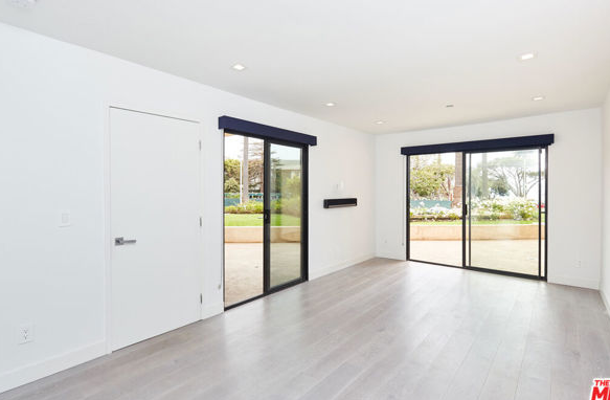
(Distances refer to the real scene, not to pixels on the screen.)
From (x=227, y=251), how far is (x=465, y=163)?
13.7 ft

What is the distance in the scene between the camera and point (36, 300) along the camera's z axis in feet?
7.66

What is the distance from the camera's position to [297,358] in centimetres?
263

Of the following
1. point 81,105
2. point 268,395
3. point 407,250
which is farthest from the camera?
point 407,250

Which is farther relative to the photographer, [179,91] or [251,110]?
[251,110]

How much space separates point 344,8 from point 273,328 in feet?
9.25

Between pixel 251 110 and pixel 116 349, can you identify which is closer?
pixel 116 349

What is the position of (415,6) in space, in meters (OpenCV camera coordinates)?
(0.69, -1.21, 1.98)

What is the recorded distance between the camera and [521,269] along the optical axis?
198 inches

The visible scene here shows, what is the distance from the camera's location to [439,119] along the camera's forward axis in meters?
5.05

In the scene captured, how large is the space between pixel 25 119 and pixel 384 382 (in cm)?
318

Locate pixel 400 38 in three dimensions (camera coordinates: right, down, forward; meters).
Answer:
(0.72, -1.22, 2.38)

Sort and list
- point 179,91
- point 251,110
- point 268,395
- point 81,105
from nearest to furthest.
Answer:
point 268,395, point 81,105, point 179,91, point 251,110

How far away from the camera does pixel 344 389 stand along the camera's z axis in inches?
87.8

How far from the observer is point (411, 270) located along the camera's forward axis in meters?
5.41

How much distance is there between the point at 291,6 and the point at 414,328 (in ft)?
9.81

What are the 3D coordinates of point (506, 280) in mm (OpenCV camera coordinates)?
(3043, 1202, 4837)

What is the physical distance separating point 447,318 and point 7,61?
14.3 ft

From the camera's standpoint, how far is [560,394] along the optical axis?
2163mm

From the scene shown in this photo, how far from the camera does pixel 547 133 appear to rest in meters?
4.72

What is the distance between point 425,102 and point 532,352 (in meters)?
2.89

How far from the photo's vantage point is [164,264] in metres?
3.11
